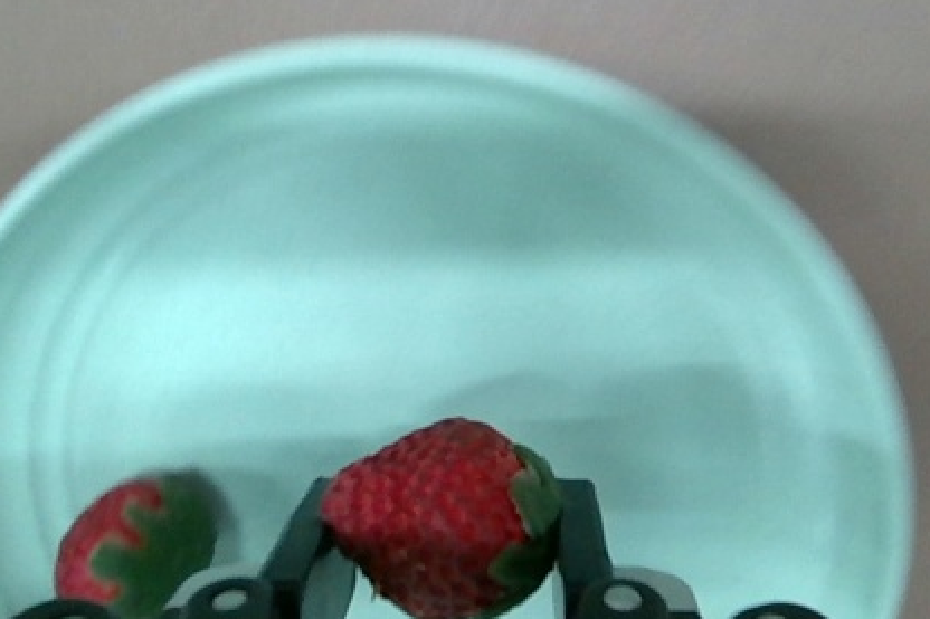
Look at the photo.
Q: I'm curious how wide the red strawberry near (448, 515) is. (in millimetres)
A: 34
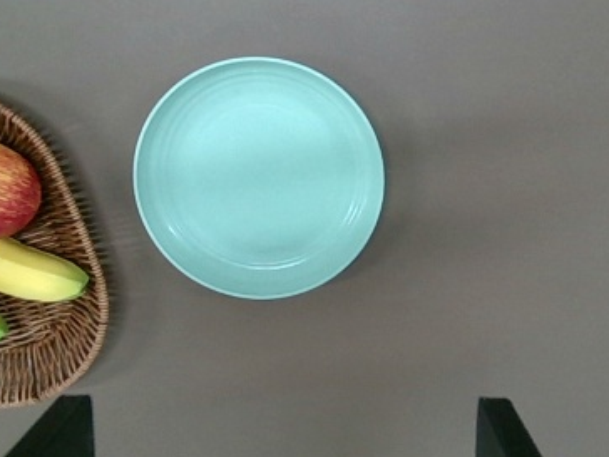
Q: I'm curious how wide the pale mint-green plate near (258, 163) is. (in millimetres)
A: 196
